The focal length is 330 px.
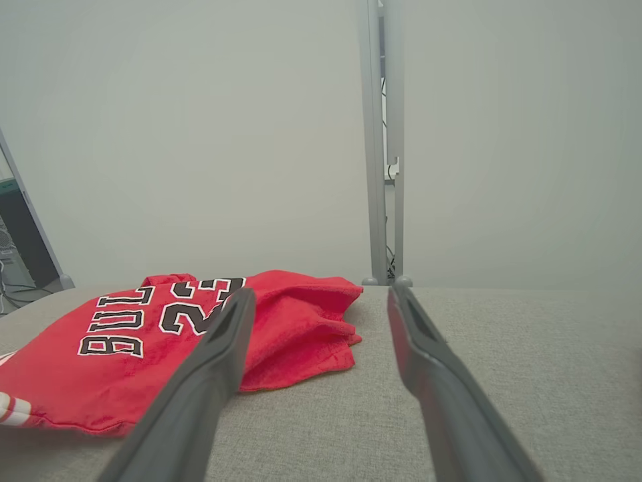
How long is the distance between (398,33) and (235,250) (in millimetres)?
555

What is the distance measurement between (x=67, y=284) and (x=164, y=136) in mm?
624

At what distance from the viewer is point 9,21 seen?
2.422 feet

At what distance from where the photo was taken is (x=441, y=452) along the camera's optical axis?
0.063m

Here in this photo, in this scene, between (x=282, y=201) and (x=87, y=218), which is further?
(x=87, y=218)

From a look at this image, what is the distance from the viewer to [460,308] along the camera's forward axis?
0.378m

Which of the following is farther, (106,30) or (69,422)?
(106,30)

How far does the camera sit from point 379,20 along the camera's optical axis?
1.950 ft

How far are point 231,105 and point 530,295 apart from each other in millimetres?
629

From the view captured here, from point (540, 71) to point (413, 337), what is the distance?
64.5 cm

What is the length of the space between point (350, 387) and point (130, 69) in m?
0.792

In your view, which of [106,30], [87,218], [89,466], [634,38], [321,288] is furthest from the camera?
[87,218]

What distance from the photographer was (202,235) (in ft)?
2.683

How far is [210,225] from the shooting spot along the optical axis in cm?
80.3

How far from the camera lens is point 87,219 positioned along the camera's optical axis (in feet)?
2.937

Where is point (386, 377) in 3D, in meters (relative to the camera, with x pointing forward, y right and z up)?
(0.271, 0.055, -0.116)

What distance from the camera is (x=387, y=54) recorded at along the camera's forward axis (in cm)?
60.4

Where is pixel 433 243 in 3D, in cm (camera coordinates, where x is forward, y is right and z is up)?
(69.5, 23.5, -0.6)

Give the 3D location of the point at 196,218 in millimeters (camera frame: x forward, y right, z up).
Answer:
(806, -303, 54)

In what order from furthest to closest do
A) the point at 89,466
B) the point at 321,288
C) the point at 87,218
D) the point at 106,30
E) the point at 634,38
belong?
the point at 87,218
the point at 106,30
the point at 634,38
the point at 321,288
the point at 89,466

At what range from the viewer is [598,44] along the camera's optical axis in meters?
0.514

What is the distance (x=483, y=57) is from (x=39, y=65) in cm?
94.7

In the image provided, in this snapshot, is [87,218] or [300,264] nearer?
[300,264]
